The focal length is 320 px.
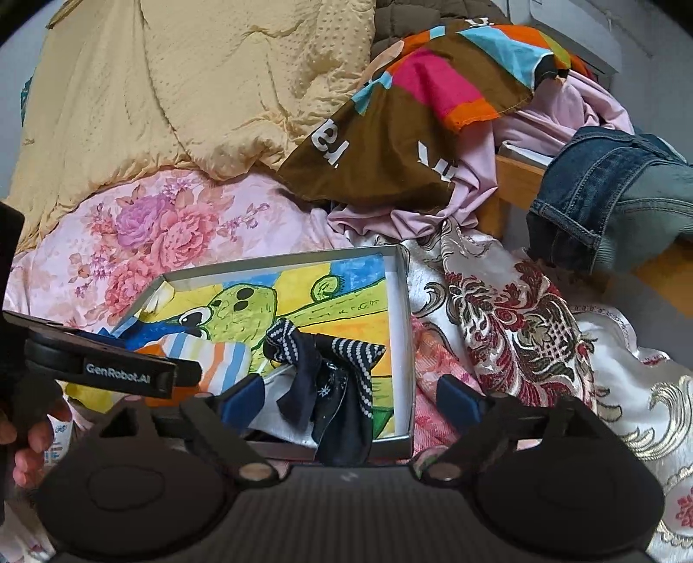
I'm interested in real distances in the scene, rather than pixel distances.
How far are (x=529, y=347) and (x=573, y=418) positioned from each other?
0.520ft

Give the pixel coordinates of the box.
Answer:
(403, 347)

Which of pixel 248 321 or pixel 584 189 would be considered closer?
pixel 584 189

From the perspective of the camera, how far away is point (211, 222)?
53.0cm

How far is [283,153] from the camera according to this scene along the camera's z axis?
1.798 ft

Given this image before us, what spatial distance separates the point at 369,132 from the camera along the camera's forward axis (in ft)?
1.385

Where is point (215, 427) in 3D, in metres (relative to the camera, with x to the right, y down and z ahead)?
(-0.034, 0.032, 0.071)

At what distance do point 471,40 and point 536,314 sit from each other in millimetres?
420

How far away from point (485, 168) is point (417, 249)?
0.486 feet

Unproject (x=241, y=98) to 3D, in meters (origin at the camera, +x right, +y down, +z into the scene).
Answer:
(-0.274, -0.507, 0.654)

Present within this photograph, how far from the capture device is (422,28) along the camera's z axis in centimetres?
45.8

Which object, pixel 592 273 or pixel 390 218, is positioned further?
pixel 390 218

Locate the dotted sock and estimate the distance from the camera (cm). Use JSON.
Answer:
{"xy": [334, 381], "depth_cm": 18.0}

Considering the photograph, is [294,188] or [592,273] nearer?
[592,273]

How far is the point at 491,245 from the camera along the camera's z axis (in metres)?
0.346

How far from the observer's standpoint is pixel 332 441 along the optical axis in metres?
0.172

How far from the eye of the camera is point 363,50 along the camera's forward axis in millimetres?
502

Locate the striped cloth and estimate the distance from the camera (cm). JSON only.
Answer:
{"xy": [217, 353], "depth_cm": 29.4}

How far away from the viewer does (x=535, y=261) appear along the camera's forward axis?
0.865 feet

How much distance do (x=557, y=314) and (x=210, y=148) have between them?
1.986ft
